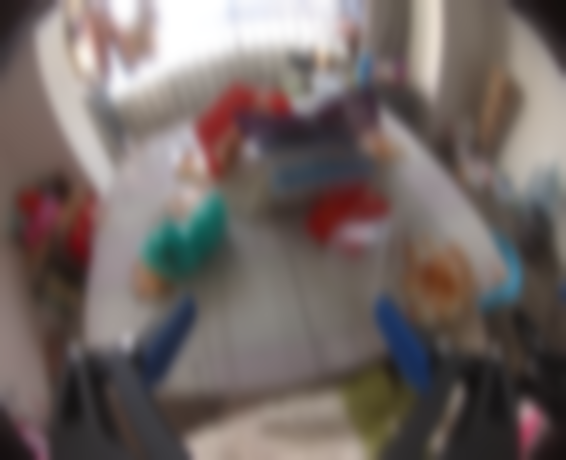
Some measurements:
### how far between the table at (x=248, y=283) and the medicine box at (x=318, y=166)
5.7 in

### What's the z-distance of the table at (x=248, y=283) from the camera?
8.6 in

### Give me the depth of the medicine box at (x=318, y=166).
8.9 in

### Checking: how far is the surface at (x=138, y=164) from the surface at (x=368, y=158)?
19.9 in

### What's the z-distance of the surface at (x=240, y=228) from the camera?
10.4 in

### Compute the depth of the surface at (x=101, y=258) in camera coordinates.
10.2 in

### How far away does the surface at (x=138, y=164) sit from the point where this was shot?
16.8 in

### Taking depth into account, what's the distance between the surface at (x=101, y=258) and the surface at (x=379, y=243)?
14.9 in

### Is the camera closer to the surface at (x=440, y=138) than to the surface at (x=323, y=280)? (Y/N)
N

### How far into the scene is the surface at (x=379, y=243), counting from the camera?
5.5 in

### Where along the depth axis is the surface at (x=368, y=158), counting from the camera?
9.7 in

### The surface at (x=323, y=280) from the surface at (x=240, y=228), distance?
4.7 in

